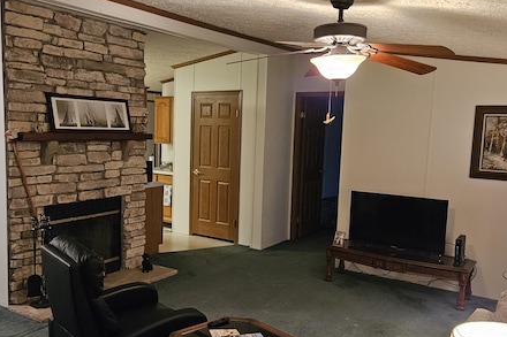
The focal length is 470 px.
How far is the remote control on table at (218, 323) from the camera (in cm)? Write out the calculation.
Opposite edges: (207, 326), (229, 320)
True size ≈ 12.5 cm
Size in the image = √((229 - 207)² + (326 - 320)²) = 23 px
Depth = focal length · true size / size in the image = 470 · 12.5 / 23 = 255.4 cm
